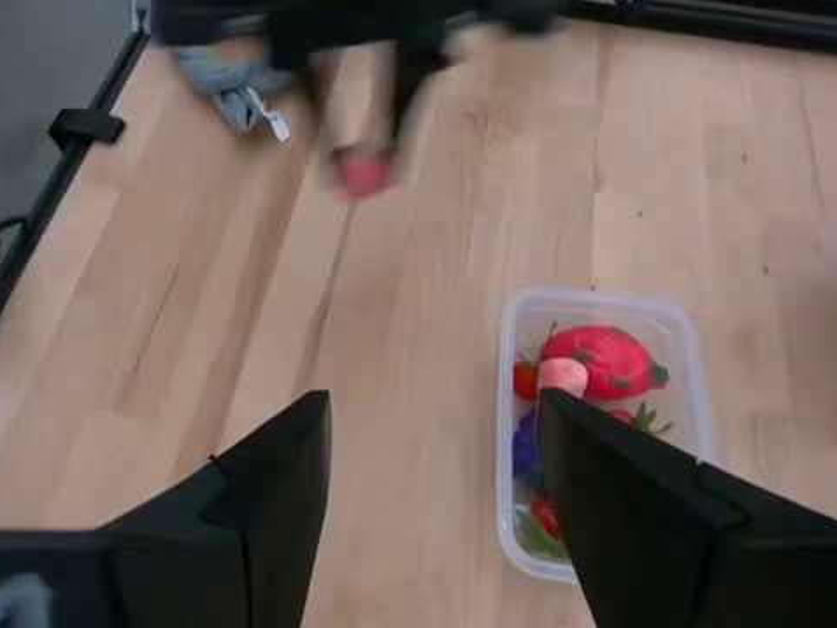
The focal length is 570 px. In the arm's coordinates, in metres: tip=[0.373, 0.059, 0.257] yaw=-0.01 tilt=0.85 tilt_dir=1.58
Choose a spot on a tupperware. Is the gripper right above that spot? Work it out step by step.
Tupperware: pixel (686, 392)
Spot straight below the gripper: (401, 554)
Gap right in the image ≈ 0.172 m
Gap up in the image ≈ 0.087 m
Image right, in the arm's axes = (cos(yaw), sin(yaw)) = (cos(-0.01), sin(-0.01)) = (1.000, -0.010)
Image up, in the arm's axes = (-sin(yaw), cos(yaw)) = (0.010, 1.000)
Move = gap right · image right + gap up · image up = 0.172 · (1.000, -0.010) + 0.087 · (0.010, 1.000) = (0.173, 0.085) m
Target = tip + move = (0.373, 0.059) + (0.173, 0.085) = (0.546, 0.144) m
Length of the move = √(0.173² + 0.085²) = 0.193 m
Lined up (within 0.02 m)? 0.193 ≥ 0.02, so no
